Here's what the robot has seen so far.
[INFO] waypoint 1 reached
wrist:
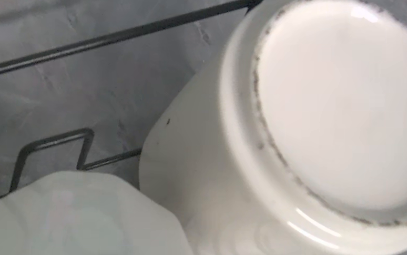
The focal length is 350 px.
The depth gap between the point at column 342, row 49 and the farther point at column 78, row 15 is 9.8 centimeters.
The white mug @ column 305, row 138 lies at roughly 10.4 centimeters from the camera.
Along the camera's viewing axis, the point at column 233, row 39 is 11.0 centimeters out.
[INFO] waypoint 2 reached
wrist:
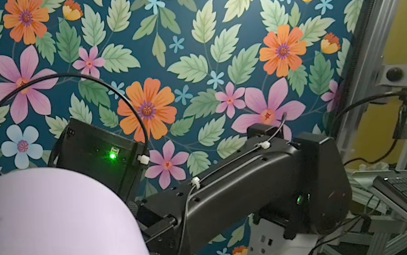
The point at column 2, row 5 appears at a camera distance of 64.4 centimeters.
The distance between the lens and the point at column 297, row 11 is 82.2 centimeters.
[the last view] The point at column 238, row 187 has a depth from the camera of 38.2 centimeters.
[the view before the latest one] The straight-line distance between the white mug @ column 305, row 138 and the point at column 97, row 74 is 14.0 centimeters.
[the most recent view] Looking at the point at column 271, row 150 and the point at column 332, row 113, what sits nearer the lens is the point at column 271, row 150.
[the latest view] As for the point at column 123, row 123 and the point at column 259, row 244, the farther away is the point at column 123, row 123.
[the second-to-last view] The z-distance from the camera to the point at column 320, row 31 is 11.8 centimeters.
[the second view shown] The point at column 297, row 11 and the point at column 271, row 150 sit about 46.9 centimeters from each other.
